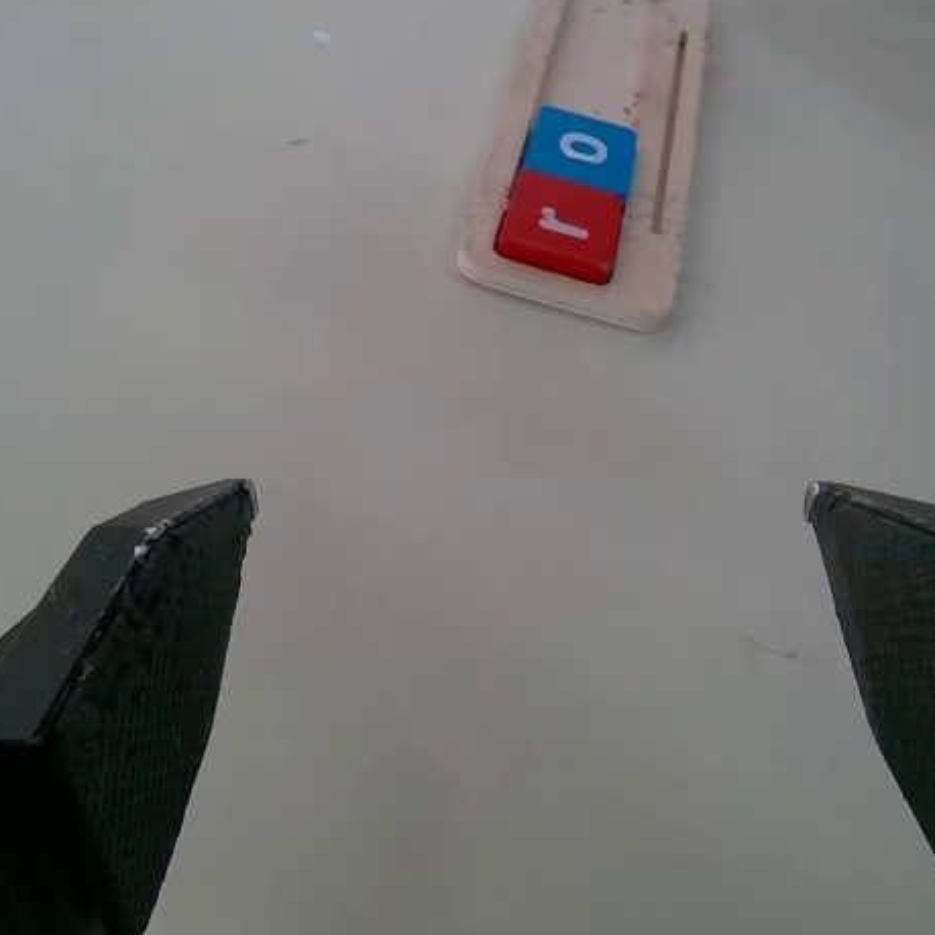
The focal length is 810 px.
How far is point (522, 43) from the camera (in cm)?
26.5
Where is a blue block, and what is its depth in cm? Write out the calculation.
Position in the image: (579, 149)
Opposite edges: (533, 135), (634, 164)
Size in the image = sqrt((634 - 533)^2 + (164 - 135)^2) = 105 px
True size ≈ 3.1 cm
Depth = focal length * true size / size in the image = 810 * 3.1 / 105 = 23.9 cm
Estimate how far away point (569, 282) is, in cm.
21.7
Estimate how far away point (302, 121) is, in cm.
22.9
